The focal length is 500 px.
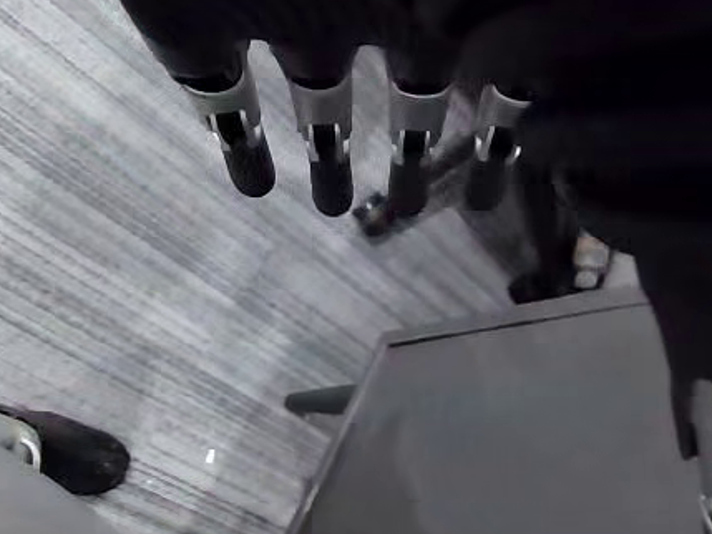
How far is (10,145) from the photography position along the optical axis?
586mm

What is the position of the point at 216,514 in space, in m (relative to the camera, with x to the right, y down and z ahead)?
(-0.157, 0.287, 0.604)

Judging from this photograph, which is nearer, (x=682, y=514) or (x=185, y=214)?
(x=682, y=514)

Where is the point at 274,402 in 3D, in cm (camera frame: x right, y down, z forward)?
(-10.0, 17.2, 65.4)

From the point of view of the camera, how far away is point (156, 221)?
0.634 meters

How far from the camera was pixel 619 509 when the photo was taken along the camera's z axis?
0.193m

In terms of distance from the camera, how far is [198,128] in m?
0.675

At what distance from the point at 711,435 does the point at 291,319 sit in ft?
2.100

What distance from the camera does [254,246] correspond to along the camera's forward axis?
26.74 inches

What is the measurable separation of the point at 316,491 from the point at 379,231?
431mm

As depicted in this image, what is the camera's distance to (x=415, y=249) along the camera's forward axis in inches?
31.30

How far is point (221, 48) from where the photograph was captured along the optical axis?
10.0 centimetres

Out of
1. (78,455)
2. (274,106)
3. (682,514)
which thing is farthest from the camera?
(274,106)

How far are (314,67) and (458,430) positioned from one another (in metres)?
0.250

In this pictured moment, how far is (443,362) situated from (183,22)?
0.314 metres

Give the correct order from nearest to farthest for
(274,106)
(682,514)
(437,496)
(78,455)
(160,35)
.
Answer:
(160,35), (682,514), (437,496), (78,455), (274,106)

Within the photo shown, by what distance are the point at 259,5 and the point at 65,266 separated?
0.585 m

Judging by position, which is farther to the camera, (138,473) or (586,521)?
(138,473)

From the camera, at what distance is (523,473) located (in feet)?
0.798

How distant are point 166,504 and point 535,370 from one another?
1.566 feet

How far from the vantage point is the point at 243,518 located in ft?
2.021

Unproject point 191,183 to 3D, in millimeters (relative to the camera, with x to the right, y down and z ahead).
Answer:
(-198, -102, 660)
